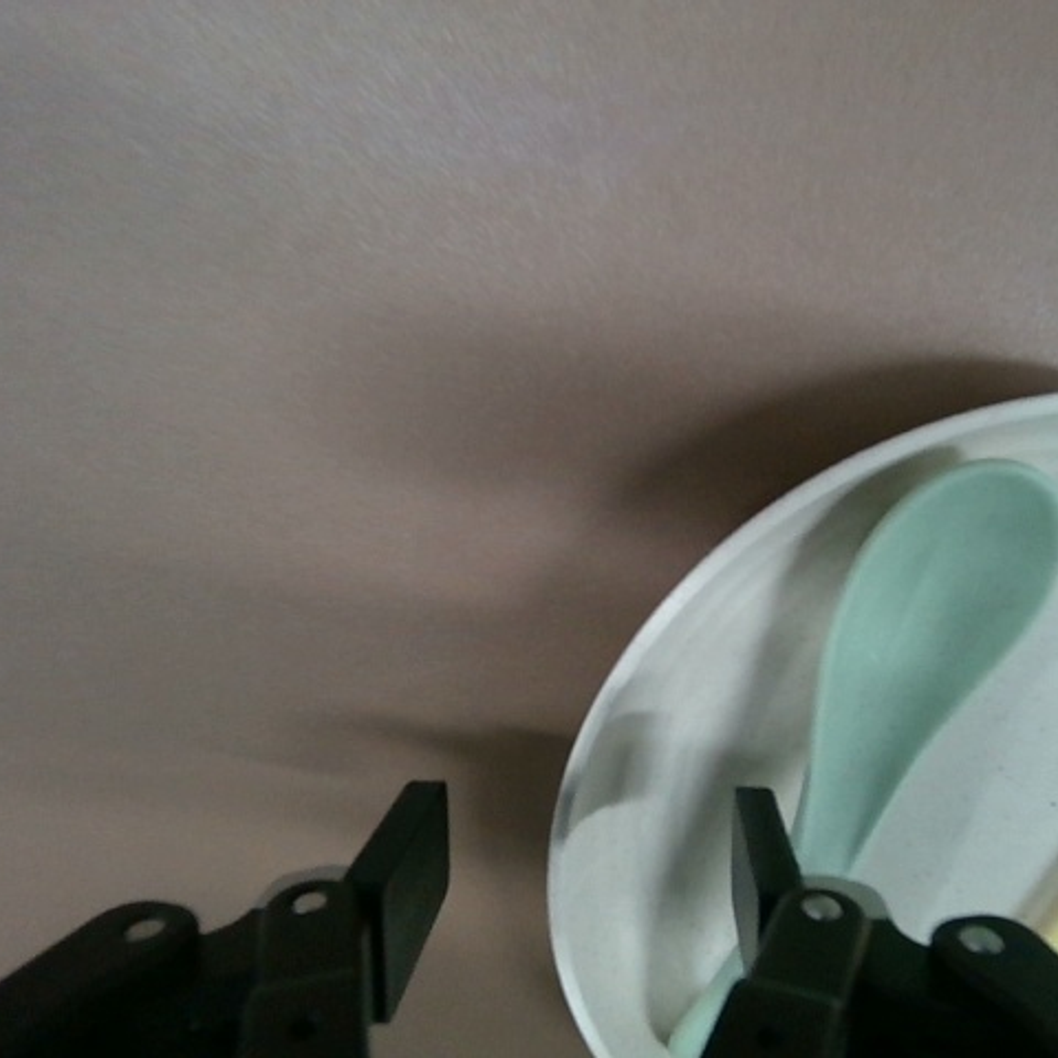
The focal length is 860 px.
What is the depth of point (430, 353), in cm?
15.8
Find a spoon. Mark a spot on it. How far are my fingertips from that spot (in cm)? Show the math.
Where the fingertips would meet: pixel (588, 861), depth ≈ 16.4 cm
Spoon: pixel (955, 567), depth ≈ 16.5 cm
Ahead = object depth − fingertip depth = 16.5 − 16.4 = 0.1 cm
Right of the fingertips ≈ 7.1 cm
Down from the fingertips ≈ -5.7 cm
Straight-line distance = √(ahead² + right² + down²) = √(0.1² + 7.1² + (-5.7)²) = 9.1 cm
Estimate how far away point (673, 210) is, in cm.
15.3
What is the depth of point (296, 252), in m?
0.152
